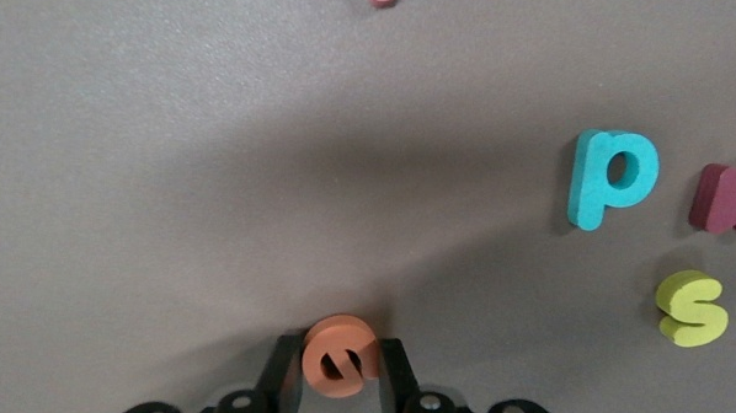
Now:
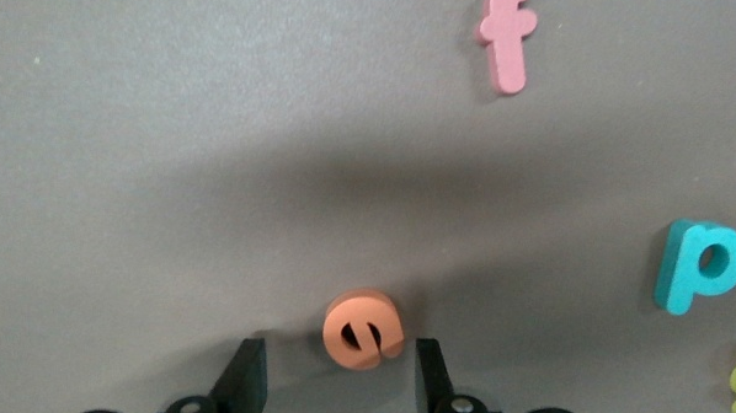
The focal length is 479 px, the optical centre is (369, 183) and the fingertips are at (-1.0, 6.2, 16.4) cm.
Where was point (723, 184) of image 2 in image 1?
[629, 89]
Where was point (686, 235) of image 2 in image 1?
[590, 143]
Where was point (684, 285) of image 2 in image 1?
[594, 198]
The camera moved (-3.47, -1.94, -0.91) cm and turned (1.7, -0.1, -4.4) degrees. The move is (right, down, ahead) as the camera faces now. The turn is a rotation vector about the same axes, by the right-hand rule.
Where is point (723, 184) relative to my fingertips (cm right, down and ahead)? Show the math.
Match in image 1: (629, 89)
Lens distortion: small
Without the rotation = (629, 89) rotated by (-1.7, 0.1, 4.4) degrees = (635, 124)
Shift in x = 635 − 723 = -88 px
Pixels from centre = 635 − 369 = 266 px
Depth = (focal length × move right − pixels from centre × move ahead) ÷ shift = (479 × (-3.47) − 266 × (-0.91)) ÷ (-88) = (-1662.13 − (-242.06)) ÷ (-88) = -1420.07 ÷ (-88) = 16.1 cm
Right of the camera ≈ 12.1 cm
Down from the camera ≈ 0.0 cm
Offset = (right, down, depth) − fingertips = (12.1, 0.0, 16.1) − (-1.0, 6.2, 16.4) = (13.1, -6.2, -0.3) cm
If I closed now, would that point be between the fingertips? no
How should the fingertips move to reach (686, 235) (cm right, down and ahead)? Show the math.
Match in image 1: (590, 143)
Lens distortion: small
Without the rotation = (590, 143) rotated by (-1.7, 0.1, 4.4) degrees = (593, 174)
Shift in x = 593 − 686 = -93 px
Pixels from centre = 593 − 369 = 224 px
Depth = (focal length × move right − pixels from centre × move ahead) ÷ shift = (479 × (-3.47) − 224 × (-0.91)) ÷ (-93) = (-1662.13 − (-203.84)) ÷ (-93) = -1458.29 ÷ (-93) = 15.7 cm
Right of the camera = (x − centre x) × depth ÷ focal length = (686 − 369) × 15.7 ÷ 479 = 10.4 cm
Down from the camera = (y − centre y) × depth ÷ focal length = (235 − 183) × 15.7 ÷ 479 = 1.7 cm
Offset = (right, down, depth) − fingertips = (10.4, 1.7, 15.7) − (-1.0, 6.2, 16.4) = (11.4, -4.5, -0.7) cm
If I closed now, would that point be between the fingertips? no
